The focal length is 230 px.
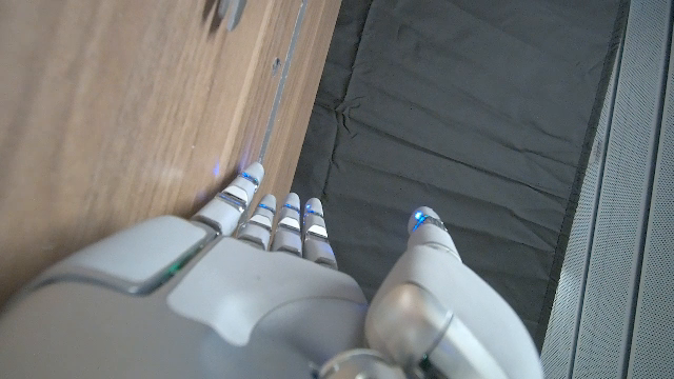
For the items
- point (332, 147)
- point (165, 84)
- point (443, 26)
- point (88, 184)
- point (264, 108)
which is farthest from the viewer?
point (443, 26)

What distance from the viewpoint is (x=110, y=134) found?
77mm

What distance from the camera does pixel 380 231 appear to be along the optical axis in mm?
620

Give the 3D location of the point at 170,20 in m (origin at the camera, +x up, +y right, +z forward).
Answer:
(0.061, -0.062, 0.089)

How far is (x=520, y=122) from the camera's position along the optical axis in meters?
0.697

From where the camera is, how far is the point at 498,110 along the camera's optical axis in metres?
0.689

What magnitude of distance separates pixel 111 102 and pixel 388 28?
72.1 cm

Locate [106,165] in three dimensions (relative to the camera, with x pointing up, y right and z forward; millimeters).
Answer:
(9, -76, 79)

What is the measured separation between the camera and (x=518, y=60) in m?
0.695

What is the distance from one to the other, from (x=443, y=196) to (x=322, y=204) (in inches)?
13.60

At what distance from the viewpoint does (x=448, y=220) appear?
65.7 centimetres

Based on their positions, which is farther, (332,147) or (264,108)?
(332,147)

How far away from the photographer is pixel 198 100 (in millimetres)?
118

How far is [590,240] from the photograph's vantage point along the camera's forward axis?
1236mm

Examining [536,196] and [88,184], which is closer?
[88,184]

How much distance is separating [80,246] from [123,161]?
0.029m

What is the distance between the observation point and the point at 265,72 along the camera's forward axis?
19.5 cm

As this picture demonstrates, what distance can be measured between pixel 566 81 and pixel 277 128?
923 millimetres

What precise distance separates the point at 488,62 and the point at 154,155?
0.862 m

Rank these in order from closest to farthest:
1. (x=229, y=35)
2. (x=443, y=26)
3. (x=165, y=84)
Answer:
1. (x=165, y=84)
2. (x=229, y=35)
3. (x=443, y=26)

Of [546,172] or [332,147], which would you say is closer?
[332,147]

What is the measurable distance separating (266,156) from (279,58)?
0.298 ft

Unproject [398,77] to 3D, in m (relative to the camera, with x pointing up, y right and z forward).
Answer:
(0.299, 0.182, 0.641)
